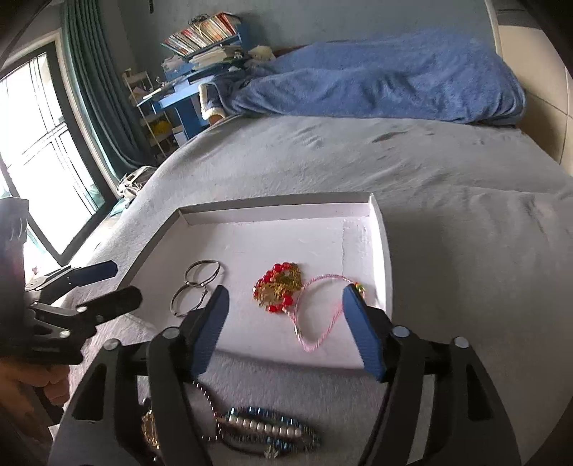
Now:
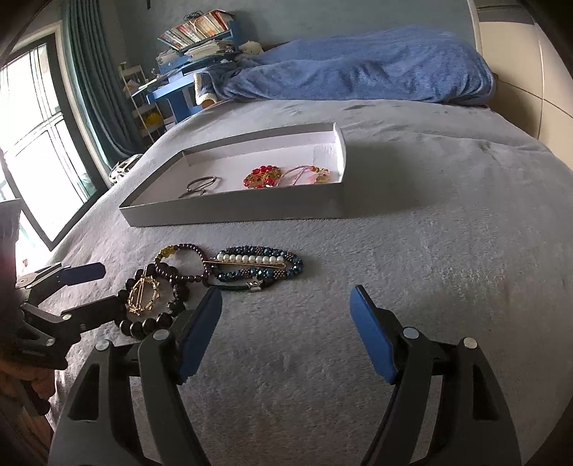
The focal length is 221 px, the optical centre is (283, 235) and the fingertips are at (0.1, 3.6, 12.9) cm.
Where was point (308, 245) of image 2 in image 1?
[330, 415]
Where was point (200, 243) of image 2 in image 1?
[207, 381]
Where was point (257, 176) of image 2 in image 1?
[270, 285]
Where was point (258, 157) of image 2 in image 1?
[272, 233]
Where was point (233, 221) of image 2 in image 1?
[244, 358]
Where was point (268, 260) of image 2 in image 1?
[285, 432]
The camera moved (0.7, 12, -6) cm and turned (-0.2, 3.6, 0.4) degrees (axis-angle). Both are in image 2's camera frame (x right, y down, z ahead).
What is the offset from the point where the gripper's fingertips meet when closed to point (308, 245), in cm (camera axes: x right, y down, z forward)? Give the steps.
Match in image 1: (330, 415)
Lens distortion: too large to triangulate
Depth by eye ≈ 17.9 cm
Right of the camera = (x − centre x) × depth / focal length = (308 − 283) × 17.9 / 221 = 2.0 cm
Down from the camera = (y − centre y) × depth / focal length = (245 − 235) × 17.9 / 221 = 0.8 cm
From the fingertips = (right, down, depth) − fingertips = (2.0, 0.8, 17.9) − (0.1, 3.6, 12.9) = (1.9, -2.8, 5.0) cm
If I closed now, would that point be between the fingertips? no
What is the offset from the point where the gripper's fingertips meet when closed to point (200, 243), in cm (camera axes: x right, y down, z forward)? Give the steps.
Match in image 1: (207, 381)
Lens distortion: too large to triangulate
Depth by eye ≈ 21.0 cm
Right of the camera ≈ -8.4 cm
Down from the camera ≈ 0.8 cm
From the fingertips = (right, down, depth) − fingertips = (-8.4, 0.8, 21.0) − (0.1, 3.6, 12.9) = (-8.5, -2.8, 8.1) cm
If I closed now, would that point be between the fingertips? no
